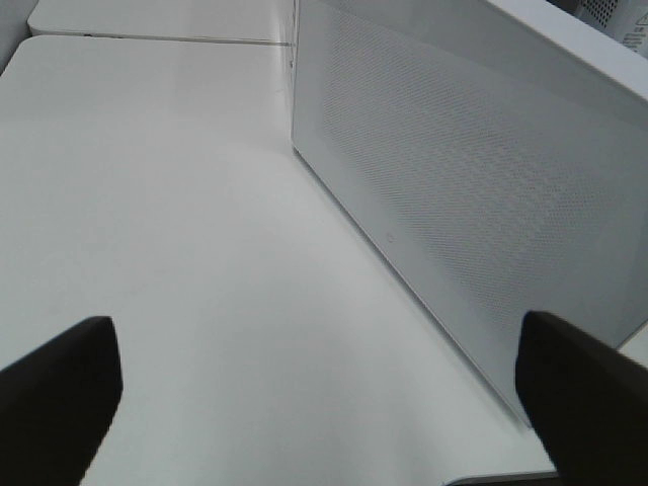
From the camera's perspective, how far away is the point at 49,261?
1.410ft

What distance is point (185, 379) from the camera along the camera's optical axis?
37.0 centimetres

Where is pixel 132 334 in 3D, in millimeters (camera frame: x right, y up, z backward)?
(-147, -88, -390)

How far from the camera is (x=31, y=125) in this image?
54.5 centimetres

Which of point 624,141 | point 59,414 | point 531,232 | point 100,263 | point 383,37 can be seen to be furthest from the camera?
point 100,263

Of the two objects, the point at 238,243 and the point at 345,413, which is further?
the point at 238,243

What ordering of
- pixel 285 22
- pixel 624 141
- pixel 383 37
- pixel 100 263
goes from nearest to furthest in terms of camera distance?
pixel 624 141
pixel 383 37
pixel 100 263
pixel 285 22

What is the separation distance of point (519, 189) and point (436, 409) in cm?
17.9

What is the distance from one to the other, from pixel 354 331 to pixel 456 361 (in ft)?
0.269

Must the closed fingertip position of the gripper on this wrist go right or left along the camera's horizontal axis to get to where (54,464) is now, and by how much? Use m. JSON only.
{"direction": "left", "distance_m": 0.049}

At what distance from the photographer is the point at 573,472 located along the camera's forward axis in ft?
0.328

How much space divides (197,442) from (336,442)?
0.094 m

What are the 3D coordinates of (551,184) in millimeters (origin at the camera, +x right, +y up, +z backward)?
(121, 19, -266)

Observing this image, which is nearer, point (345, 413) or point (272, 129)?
point (345, 413)

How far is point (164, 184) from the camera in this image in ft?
1.640

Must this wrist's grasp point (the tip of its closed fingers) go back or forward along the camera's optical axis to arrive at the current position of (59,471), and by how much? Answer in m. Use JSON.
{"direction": "back", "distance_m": 0.026}

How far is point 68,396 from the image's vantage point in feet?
0.319

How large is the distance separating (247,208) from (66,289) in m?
0.170

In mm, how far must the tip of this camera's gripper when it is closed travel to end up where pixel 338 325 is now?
293

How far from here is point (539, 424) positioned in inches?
4.44

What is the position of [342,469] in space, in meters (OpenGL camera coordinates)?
(0.014, -0.166, -0.337)

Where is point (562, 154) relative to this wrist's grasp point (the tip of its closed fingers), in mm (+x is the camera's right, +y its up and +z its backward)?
(121, 65, -133)

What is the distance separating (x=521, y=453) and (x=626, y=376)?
0.310 meters

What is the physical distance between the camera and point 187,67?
2.089 ft

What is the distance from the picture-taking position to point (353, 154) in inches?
17.13

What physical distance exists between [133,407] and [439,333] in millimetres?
239

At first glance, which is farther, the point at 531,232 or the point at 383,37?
the point at 383,37
